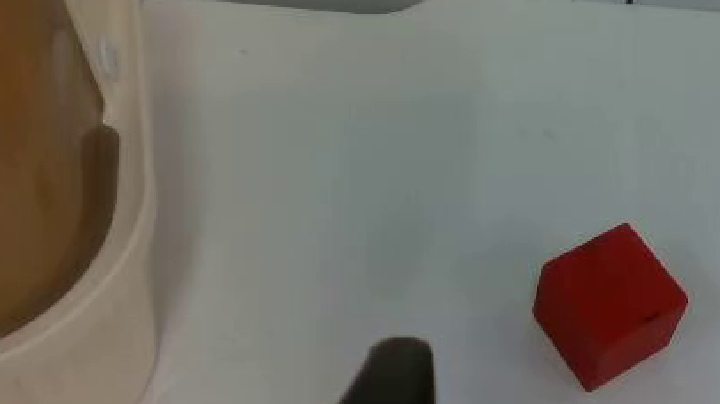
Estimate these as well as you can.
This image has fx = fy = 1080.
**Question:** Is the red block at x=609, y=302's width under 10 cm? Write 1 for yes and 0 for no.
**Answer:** 1

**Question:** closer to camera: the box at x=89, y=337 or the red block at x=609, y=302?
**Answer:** The box

